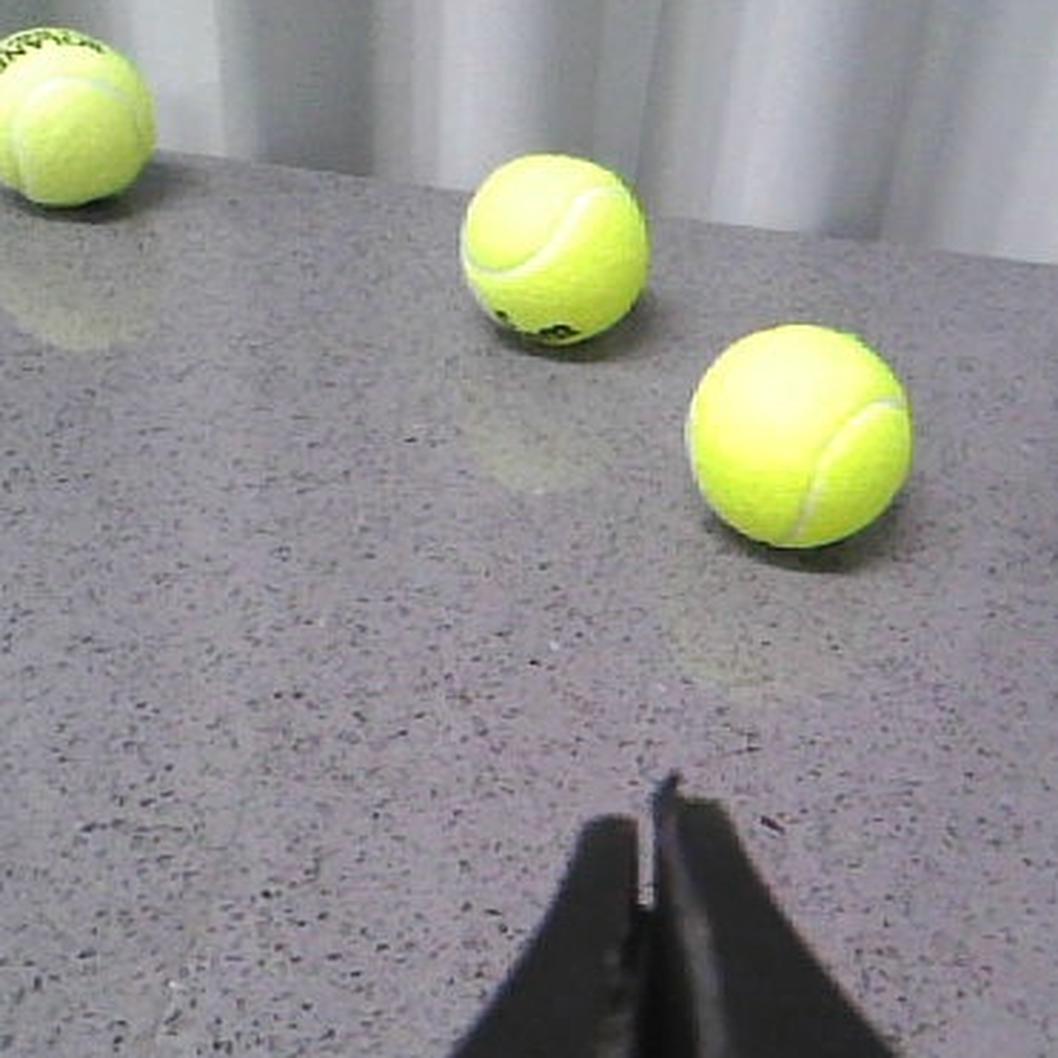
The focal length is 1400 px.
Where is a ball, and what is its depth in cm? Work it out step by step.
Position in the image: (58, 112)
Edges: (57, 29), (57, 206)
Span in the image = 206 - 29 = 177 px
Physical span ~ 6.5 cm
Distance = focal length * physical span / span in the image = 1400 * 6.5 / 177 = 51.4 cm
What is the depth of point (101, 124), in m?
0.53
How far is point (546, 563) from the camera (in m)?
0.41
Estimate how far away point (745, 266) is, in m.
0.59
